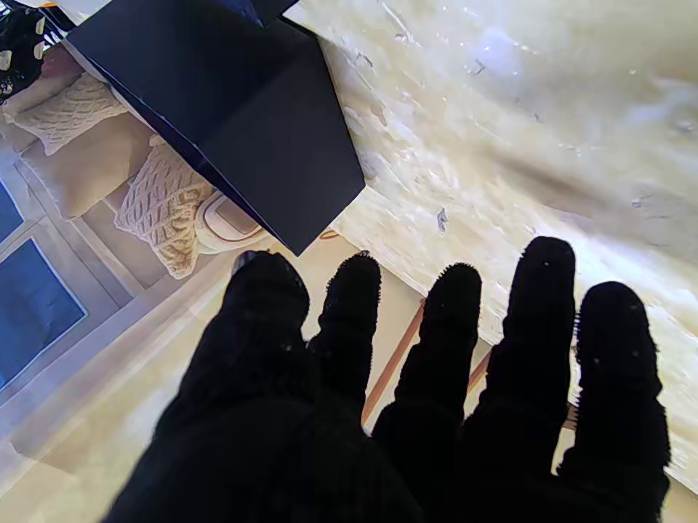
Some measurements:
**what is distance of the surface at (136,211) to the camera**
68.3 centimeters

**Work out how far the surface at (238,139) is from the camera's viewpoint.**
18.9 centimeters

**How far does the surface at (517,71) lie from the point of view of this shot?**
12.0 centimeters

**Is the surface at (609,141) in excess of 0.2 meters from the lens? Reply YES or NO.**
NO

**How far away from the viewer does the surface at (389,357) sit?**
49.0 centimeters

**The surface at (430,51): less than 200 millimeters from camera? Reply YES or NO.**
YES

